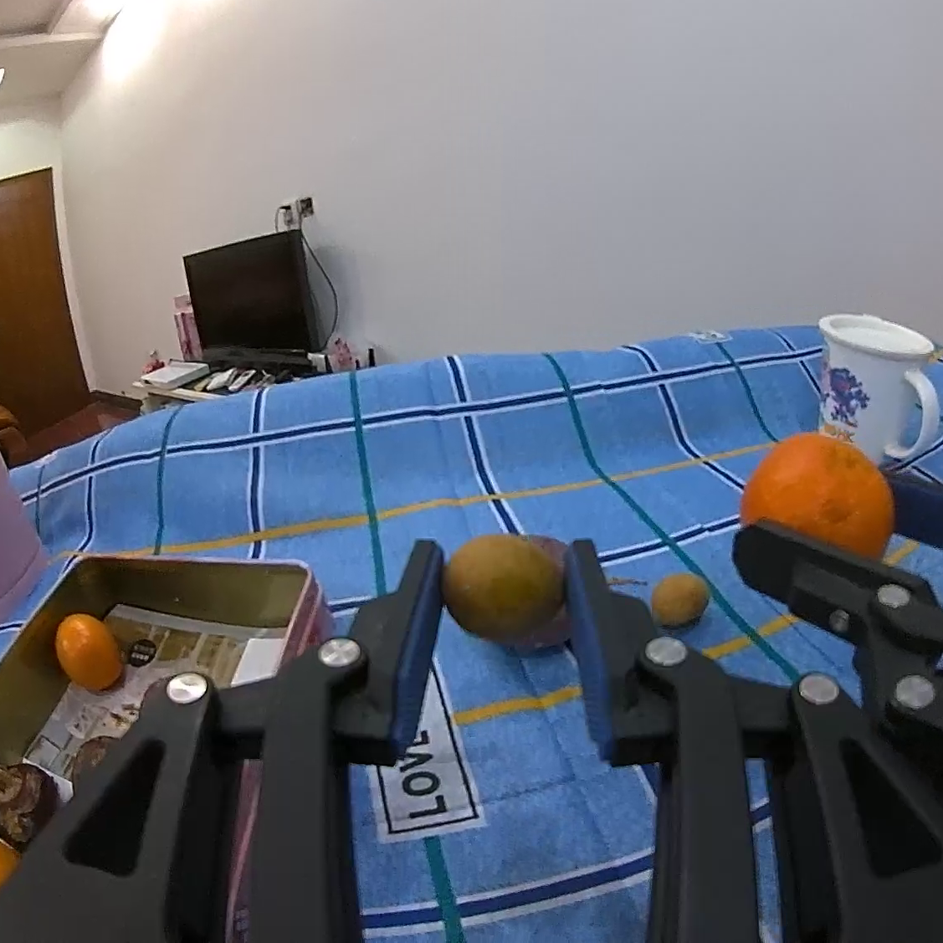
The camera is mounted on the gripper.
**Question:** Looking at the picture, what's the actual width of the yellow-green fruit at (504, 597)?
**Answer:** 2.6 centimeters

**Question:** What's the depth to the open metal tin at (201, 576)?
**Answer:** 20.5 centimeters

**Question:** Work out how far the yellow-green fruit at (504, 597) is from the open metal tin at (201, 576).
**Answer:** 17.7 centimeters

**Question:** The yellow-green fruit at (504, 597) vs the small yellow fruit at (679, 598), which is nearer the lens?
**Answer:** the yellow-green fruit

